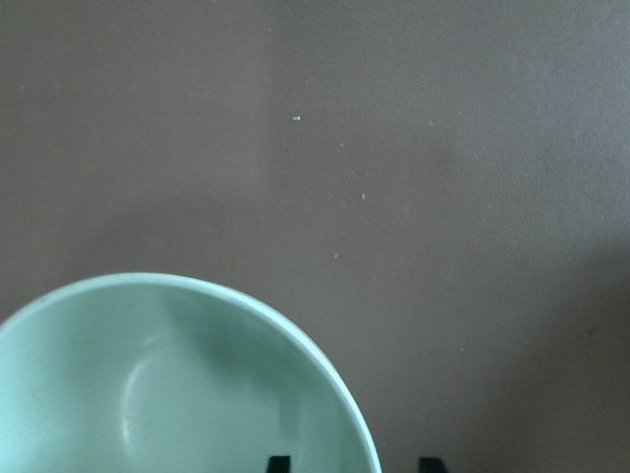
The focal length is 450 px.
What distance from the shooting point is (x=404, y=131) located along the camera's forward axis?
0.571ft

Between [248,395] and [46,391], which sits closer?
[46,391]

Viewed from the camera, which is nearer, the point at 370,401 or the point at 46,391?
the point at 46,391

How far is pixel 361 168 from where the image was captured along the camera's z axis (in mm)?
176

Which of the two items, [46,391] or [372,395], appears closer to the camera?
[46,391]

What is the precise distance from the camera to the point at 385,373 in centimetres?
17.8

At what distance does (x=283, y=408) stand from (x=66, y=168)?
131 millimetres

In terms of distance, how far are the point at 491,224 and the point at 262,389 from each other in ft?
0.359

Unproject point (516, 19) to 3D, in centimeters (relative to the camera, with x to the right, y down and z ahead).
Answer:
(7.4, -8.0, 16.9)

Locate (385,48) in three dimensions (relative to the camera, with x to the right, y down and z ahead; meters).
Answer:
(0.026, -0.071, 0.174)

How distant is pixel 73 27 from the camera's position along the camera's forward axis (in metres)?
0.185

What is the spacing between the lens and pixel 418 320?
0.176 meters

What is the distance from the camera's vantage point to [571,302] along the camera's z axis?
0.171m

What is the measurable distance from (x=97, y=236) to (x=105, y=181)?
2.2 centimetres

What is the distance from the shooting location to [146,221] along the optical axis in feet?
0.605

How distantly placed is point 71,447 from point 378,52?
0.187 m

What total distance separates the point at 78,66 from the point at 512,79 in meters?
0.171

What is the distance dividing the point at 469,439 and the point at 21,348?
6.33 inches

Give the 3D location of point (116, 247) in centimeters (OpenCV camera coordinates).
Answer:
(-8.1, 0.5, 18.6)

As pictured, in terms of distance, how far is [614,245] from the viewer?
0.553 feet

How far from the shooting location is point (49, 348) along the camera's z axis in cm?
14.9
